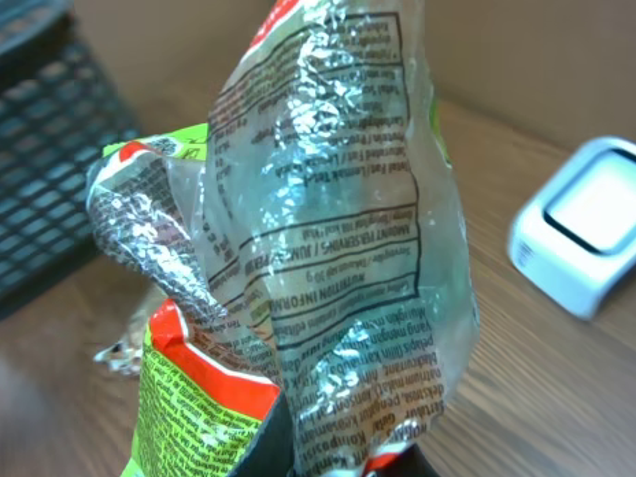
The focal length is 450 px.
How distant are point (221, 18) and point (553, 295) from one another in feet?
2.817

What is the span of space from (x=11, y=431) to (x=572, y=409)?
56.5 cm

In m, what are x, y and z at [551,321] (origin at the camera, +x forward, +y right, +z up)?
(0.380, 0.205, -0.072)

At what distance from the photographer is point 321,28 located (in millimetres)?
73

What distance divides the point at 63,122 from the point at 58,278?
0.235 meters

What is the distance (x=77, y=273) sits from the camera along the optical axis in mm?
631

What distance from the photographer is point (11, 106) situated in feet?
1.537

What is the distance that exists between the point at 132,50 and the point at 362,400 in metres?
0.974

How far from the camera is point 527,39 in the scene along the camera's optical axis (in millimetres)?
452

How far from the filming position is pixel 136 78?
91.5cm

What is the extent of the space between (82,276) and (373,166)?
2.117 ft

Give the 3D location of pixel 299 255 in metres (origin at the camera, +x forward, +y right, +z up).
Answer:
(0.072, -0.003, -0.003)

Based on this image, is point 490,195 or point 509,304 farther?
point 490,195

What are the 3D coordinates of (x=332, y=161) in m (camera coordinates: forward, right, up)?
(0.073, 0.002, 0.013)

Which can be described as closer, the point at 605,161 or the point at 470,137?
the point at 605,161

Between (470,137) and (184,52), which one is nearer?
(470,137)

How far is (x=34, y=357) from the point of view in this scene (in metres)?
0.558

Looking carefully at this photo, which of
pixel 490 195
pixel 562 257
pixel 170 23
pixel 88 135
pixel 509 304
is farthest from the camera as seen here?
pixel 170 23

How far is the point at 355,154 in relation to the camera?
74mm

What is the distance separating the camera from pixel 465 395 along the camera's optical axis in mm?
367

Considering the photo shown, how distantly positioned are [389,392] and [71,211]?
1.981 feet

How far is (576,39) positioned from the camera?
405mm

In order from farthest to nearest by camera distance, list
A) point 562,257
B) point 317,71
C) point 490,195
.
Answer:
point 490,195
point 562,257
point 317,71
